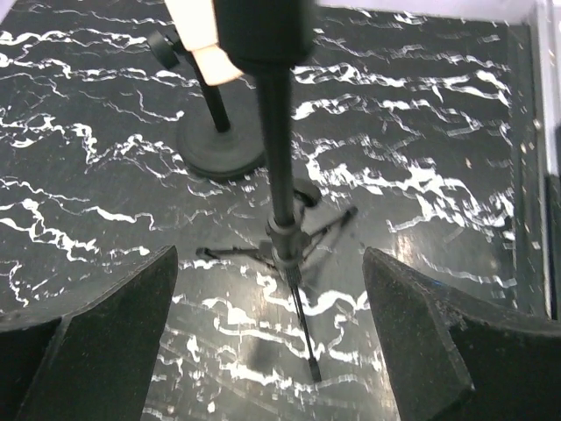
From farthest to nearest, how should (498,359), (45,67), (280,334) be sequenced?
(45,67) → (280,334) → (498,359)

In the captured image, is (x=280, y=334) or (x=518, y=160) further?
(x=518, y=160)

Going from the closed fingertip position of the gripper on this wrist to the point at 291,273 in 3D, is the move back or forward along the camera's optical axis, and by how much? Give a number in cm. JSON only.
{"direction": "forward", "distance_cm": 9.4}

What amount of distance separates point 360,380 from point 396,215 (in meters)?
0.163

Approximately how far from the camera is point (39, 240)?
37.1 centimetres

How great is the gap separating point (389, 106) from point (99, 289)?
15.32 inches

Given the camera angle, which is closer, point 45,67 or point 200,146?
point 200,146

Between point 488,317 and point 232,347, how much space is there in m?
0.279

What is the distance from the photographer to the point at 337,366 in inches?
12.09

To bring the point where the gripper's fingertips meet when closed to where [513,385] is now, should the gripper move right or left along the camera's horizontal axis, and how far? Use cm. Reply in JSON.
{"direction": "right", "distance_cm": 4.2}

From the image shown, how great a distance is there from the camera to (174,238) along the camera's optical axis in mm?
361

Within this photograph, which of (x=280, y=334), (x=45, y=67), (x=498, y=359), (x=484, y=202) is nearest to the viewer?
(x=498, y=359)

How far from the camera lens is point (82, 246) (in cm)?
36.5

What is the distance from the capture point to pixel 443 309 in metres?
0.080

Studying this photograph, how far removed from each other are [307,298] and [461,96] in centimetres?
30.0

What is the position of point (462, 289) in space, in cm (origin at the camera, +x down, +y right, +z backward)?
(7.3, 17.9, -32.4)

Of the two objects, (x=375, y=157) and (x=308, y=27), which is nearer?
(x=308, y=27)

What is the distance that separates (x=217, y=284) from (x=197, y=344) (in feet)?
0.190

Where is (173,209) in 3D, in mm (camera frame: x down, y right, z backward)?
(-5, -110, -374)

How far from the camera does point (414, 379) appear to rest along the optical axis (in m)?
0.095

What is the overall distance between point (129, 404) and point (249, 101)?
0.365m

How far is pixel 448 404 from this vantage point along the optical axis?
0.077 meters

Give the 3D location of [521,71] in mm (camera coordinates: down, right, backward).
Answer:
(-174, 304, -416)

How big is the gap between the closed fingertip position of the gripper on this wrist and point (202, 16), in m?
0.119

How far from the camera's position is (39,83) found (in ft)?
1.486

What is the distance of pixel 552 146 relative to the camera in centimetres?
37.1

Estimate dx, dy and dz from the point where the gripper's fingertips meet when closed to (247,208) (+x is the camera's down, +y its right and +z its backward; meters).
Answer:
(-0.024, -0.026, -0.219)
